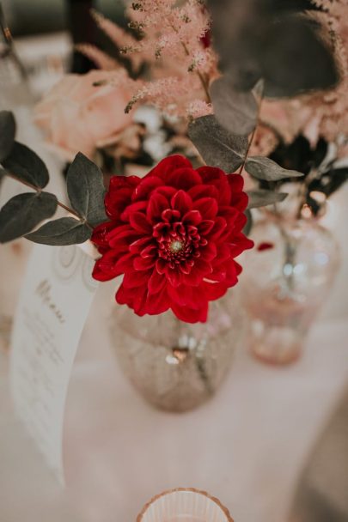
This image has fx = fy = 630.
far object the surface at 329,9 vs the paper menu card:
paper menu card
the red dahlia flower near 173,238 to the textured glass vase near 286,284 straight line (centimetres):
23.6
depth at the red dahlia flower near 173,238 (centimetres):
35.7
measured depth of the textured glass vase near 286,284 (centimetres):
56.8
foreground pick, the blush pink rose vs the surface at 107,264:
surface at 107,264
